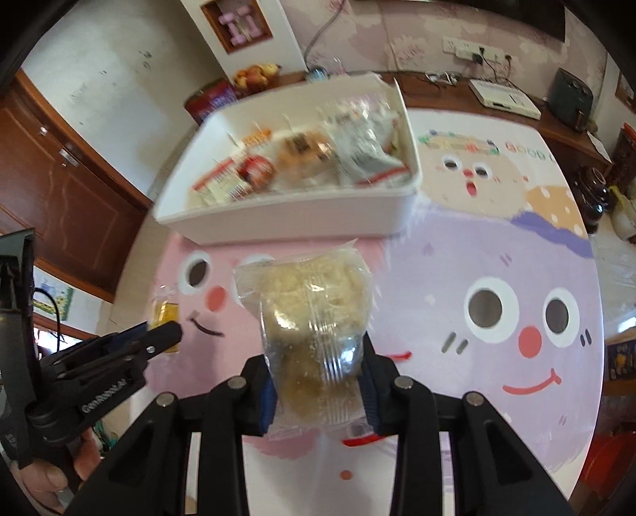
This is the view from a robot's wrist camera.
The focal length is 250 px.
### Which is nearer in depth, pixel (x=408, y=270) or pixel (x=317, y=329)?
Pixel (x=317, y=329) is nearer.

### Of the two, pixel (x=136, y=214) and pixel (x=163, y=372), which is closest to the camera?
Pixel (x=163, y=372) is closest.

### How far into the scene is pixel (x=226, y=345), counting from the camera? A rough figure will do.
I'd say 26 centimetres.

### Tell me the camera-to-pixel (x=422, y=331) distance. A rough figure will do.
21 centimetres from the camera.

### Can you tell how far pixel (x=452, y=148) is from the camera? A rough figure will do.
About 27 centimetres from the camera.

